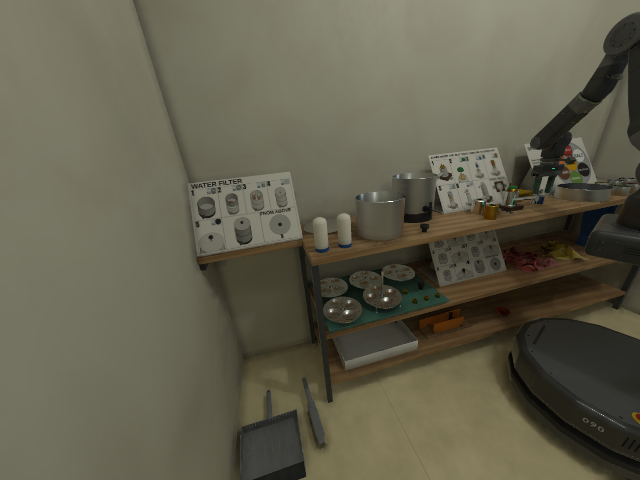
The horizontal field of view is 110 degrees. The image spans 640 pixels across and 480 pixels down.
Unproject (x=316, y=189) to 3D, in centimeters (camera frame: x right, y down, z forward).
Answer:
(-1.7, -24.6, 109.6)

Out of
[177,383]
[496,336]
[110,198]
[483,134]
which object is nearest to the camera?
[110,198]

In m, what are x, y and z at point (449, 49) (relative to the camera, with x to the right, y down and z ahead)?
(0.586, -0.861, 1.016)

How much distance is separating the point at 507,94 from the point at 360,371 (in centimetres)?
158.1

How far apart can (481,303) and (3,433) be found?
179.2 centimetres

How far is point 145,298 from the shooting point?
519mm

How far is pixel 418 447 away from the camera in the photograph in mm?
892

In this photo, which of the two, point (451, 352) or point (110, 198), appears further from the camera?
point (451, 352)

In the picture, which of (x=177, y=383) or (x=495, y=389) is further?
(x=495, y=389)

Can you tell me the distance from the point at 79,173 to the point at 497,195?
153.2 cm

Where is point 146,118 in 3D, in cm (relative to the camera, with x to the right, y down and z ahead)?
(-52.5, -36.8, 68.0)

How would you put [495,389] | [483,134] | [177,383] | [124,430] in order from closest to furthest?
[124,430]
[177,383]
[495,389]
[483,134]

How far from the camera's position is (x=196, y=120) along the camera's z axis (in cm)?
88.4

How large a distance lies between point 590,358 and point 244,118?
1706mm

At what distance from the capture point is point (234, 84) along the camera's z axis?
873mm

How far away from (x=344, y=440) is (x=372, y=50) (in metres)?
1.636

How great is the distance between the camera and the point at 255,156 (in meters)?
0.980

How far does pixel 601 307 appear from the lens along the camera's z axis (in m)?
1.468

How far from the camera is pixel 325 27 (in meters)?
0.878

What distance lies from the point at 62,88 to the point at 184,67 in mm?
563

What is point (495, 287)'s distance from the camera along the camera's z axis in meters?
1.103

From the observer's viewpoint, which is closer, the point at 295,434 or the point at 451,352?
the point at 295,434

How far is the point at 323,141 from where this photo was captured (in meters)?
1.025
